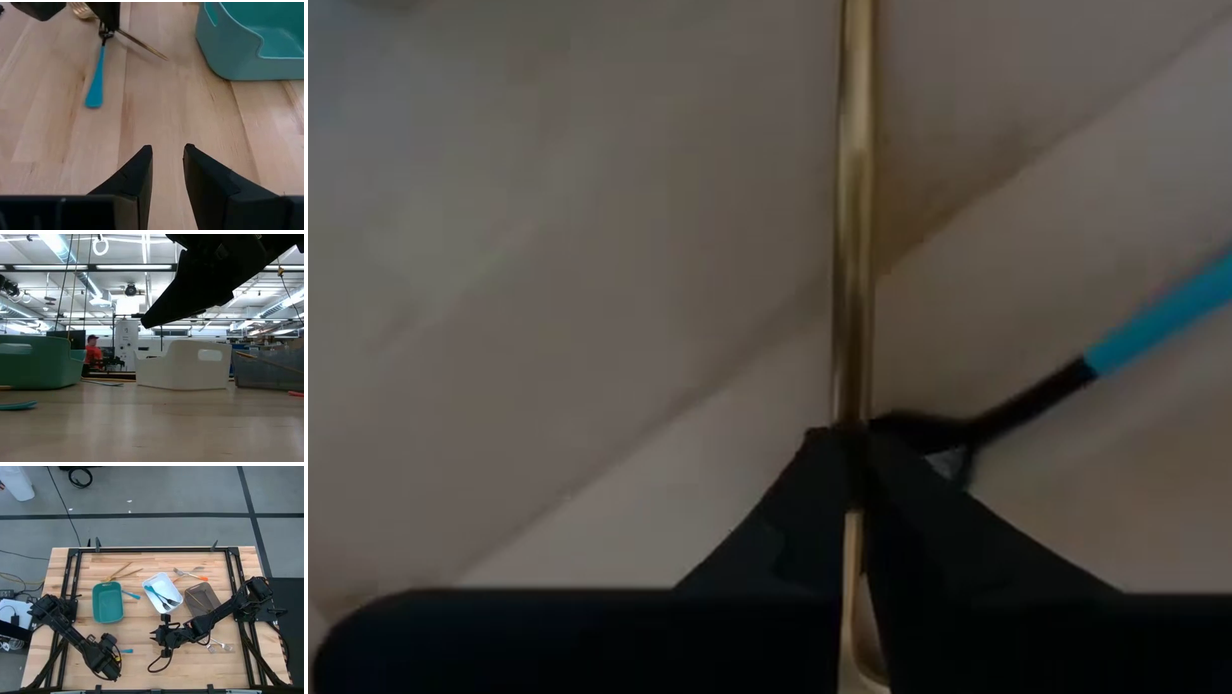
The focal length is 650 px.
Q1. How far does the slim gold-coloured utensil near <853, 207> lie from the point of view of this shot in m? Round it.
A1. 0.11 m

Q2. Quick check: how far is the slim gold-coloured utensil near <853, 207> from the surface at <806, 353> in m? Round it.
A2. 0.03 m

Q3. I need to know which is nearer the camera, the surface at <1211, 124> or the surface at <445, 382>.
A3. the surface at <1211, 124>

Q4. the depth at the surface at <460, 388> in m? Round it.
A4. 0.14 m

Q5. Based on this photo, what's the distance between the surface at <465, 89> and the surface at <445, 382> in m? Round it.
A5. 0.06 m

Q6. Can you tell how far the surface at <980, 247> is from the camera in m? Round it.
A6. 0.11 m

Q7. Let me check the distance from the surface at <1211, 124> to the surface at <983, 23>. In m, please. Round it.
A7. 0.04 m

